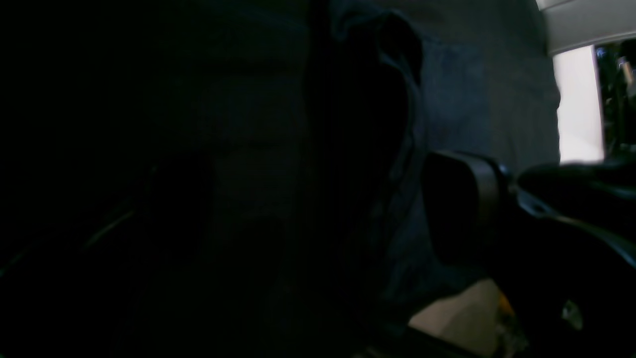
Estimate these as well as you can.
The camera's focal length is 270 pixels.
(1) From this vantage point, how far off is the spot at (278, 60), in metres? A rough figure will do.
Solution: 0.17 metres.
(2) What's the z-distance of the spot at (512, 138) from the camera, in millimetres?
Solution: 433 millimetres.
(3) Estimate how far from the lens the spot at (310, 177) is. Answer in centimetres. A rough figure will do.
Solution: 18 centimetres.
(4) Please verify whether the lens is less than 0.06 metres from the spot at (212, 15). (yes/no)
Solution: No.
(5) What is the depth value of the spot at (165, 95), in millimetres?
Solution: 132 millimetres.
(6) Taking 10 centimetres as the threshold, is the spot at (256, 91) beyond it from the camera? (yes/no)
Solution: Yes.
